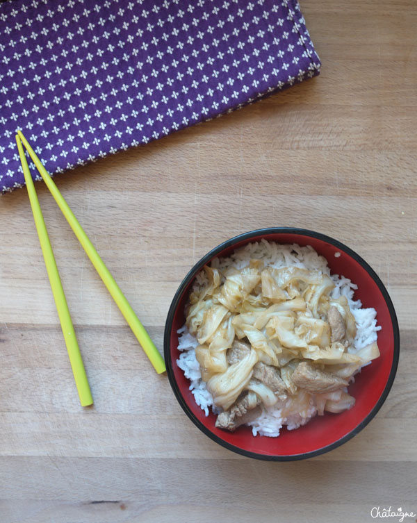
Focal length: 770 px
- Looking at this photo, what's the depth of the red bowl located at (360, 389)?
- about 22.1 inches
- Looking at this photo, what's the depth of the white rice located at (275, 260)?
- about 22.3 inches
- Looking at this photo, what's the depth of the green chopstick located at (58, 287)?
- about 23.0 inches
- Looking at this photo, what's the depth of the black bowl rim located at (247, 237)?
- about 21.4 inches
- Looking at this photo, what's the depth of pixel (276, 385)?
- about 21.0 inches
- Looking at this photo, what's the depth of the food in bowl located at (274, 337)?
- about 21.0 inches
